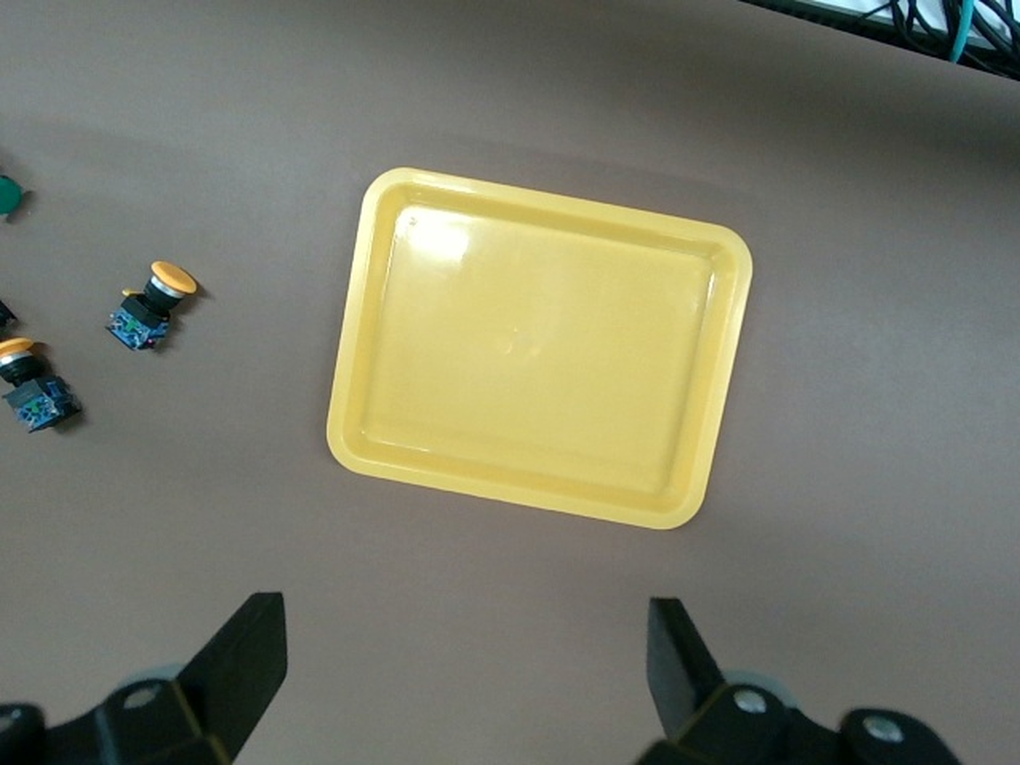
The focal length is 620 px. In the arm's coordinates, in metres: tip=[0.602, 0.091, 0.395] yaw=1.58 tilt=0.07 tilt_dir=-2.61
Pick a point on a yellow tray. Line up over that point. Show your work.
Yellow tray: at (539, 341)
Where the gripper would land: (513, 426)
Offset right in the picture ≈ 0.024 m
Offset up in the picture ≈ 0.076 m
Picture right, in the arm's axes = (cos(yaw), sin(yaw)) = (cos(1.58), sin(1.58)) = (-0.009, 1.000)
Picture up, in the arm's axes = (-sin(yaw), cos(yaw)) = (-1.000, -0.009)
Move = offset right × picture right + offset up × picture up = 0.024 × (-0.009, 1.000) + 0.076 × (-1.000, -0.009) = (-0.076, 0.023) m
New position = tip + move = (0.602, 0.091) + (-0.076, 0.023) = (0.526, 0.114) m
Length of the move = √((-0.076)² + 0.023²) = 0.079 m
Already lined up (within 0.02 m)? 0.079 ≥ 0.02, so no
